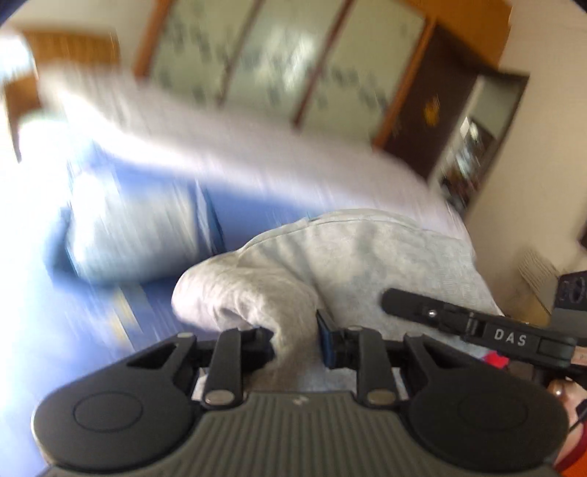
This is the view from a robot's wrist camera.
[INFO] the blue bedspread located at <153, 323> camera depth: 35.6 cm
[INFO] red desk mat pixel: not in frame
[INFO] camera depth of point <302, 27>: 159.7 cm
